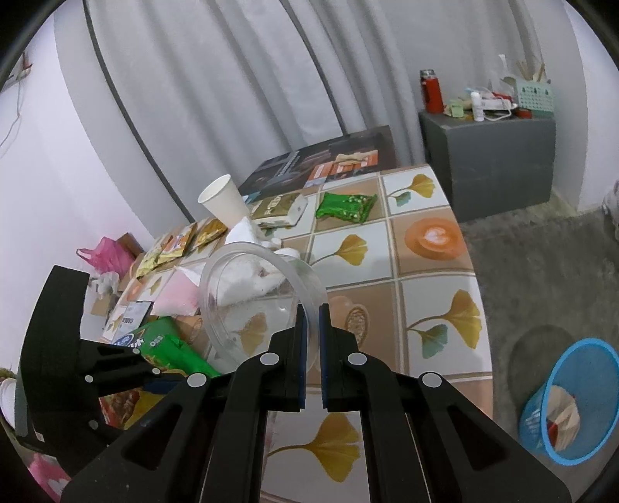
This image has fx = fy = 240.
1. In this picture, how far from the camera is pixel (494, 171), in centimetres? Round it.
66 centimetres
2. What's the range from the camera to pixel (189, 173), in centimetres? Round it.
103 centimetres
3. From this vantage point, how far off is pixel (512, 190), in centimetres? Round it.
69 centimetres
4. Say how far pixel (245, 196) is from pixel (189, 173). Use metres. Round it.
0.60 metres
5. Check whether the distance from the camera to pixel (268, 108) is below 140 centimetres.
yes
